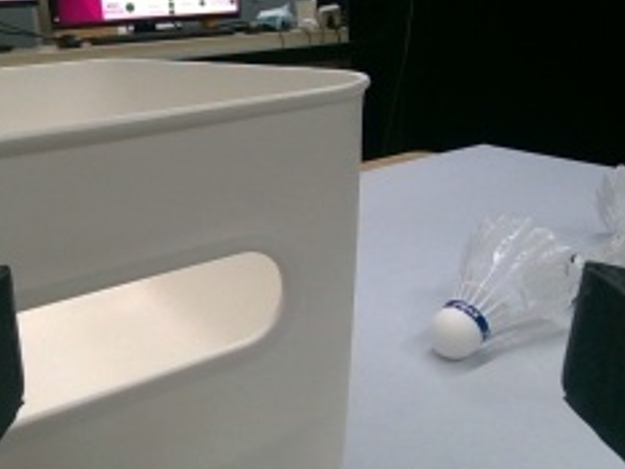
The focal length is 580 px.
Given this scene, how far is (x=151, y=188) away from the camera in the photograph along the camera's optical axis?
122 mm

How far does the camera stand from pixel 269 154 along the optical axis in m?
0.140

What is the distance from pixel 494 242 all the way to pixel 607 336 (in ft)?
0.784

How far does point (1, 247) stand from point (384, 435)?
187 millimetres

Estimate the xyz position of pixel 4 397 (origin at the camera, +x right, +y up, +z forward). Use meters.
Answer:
(-0.044, -0.023, 0.077)

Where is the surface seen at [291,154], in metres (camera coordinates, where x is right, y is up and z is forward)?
(-0.006, 0.020, 0.145)

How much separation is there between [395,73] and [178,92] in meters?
1.385

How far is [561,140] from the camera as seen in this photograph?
128.6 cm

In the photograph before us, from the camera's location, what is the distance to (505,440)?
0.811 feet

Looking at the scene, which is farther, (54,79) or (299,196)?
(54,79)

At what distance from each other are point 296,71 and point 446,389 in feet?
0.542

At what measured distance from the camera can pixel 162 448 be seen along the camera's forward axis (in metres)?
0.146

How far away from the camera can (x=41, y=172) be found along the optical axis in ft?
0.349

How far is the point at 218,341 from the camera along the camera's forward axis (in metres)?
0.289

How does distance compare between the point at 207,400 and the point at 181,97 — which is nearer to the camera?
the point at 207,400

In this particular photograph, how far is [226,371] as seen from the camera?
152 millimetres

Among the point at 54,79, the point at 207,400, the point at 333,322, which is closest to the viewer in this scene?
the point at 207,400

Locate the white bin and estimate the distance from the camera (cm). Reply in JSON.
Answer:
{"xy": [63, 199], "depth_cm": 11.0}
